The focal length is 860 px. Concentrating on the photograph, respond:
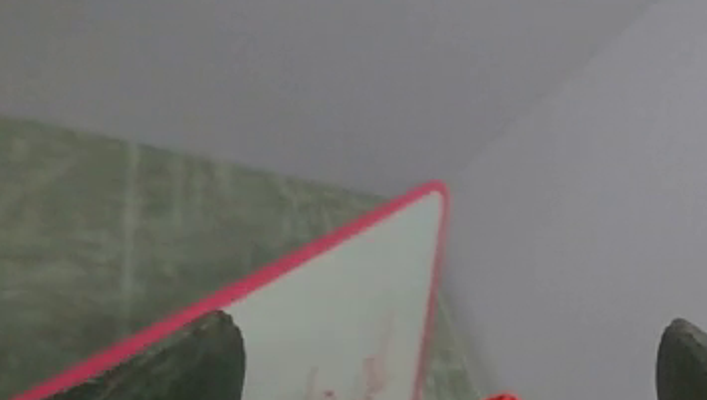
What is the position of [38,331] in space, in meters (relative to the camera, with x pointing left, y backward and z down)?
(0.211, -0.617, 0.090)

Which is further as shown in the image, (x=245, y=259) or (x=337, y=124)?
(x=337, y=124)

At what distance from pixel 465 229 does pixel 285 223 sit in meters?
0.243

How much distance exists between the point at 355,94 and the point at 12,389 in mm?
406

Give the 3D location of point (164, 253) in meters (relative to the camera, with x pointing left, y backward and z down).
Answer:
(0.152, -0.736, 0.045)

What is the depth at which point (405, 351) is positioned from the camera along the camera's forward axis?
22.24 inches

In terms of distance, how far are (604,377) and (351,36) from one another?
415mm

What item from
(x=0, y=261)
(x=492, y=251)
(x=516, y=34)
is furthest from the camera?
(x=492, y=251)

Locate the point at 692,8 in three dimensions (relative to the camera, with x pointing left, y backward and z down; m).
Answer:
(-0.340, -0.831, -0.193)

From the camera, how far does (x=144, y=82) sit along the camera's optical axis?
0.742 meters

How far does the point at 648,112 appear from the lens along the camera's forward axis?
0.850 m

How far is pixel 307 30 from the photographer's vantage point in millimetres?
752

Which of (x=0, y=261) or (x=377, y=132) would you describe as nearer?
(x=0, y=261)

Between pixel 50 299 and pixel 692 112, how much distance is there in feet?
1.941

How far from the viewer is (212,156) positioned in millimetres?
848

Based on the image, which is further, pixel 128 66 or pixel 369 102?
pixel 369 102

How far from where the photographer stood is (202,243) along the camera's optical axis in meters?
0.769

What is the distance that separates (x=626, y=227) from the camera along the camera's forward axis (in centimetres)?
84.7

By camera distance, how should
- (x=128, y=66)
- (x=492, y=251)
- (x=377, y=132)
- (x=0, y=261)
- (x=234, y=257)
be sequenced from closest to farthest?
1. (x=0, y=261)
2. (x=128, y=66)
3. (x=234, y=257)
4. (x=377, y=132)
5. (x=492, y=251)

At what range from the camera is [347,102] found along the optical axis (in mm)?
846

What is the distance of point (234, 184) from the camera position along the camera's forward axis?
2.776ft

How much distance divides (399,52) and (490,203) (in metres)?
0.246

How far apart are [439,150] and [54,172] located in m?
0.415
